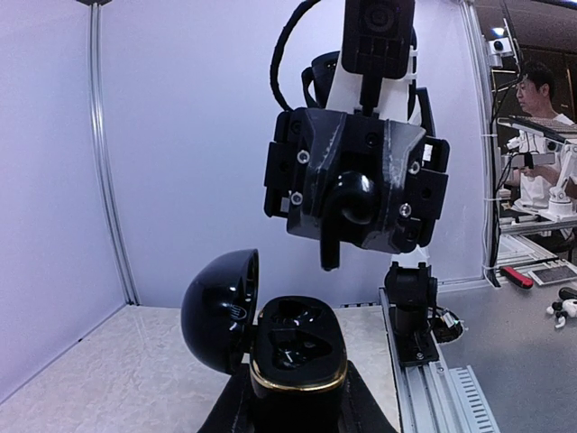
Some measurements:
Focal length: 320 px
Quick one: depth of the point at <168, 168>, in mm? Estimated at 794 millimeters.
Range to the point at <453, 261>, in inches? It's roughly 28 inches from the lens.
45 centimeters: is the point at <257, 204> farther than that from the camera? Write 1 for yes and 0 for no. 1
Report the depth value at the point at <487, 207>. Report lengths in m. It's roughly 0.67 meters from the lens.
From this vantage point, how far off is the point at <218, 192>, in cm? About 78 centimeters from the camera.
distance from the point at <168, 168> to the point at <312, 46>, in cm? Around 48 centimeters, point to point.
